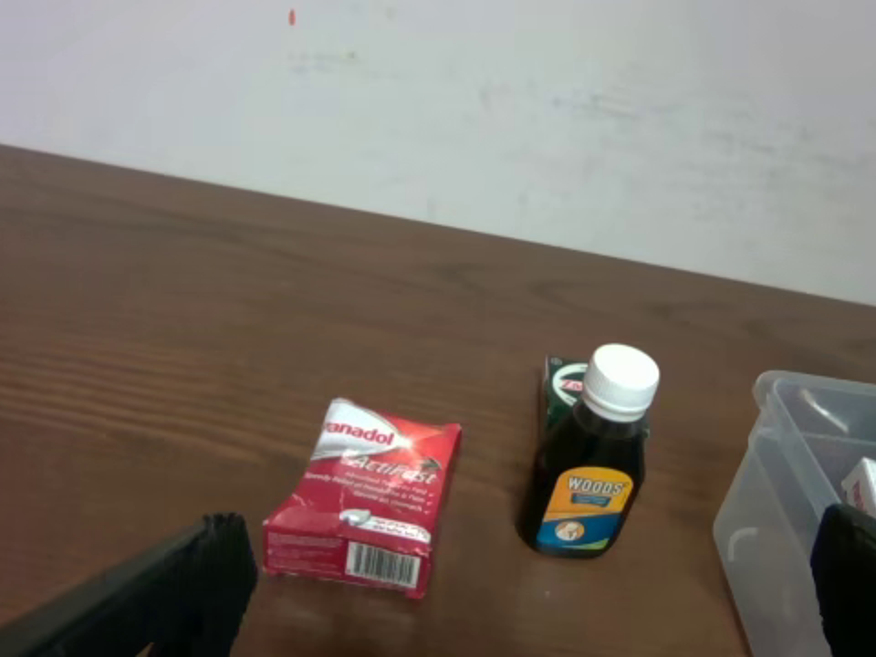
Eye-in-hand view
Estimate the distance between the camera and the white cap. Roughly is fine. Approx. 0.24 m.
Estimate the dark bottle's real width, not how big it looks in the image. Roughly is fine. Approx. 0.05 m.
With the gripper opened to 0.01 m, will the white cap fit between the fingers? No.
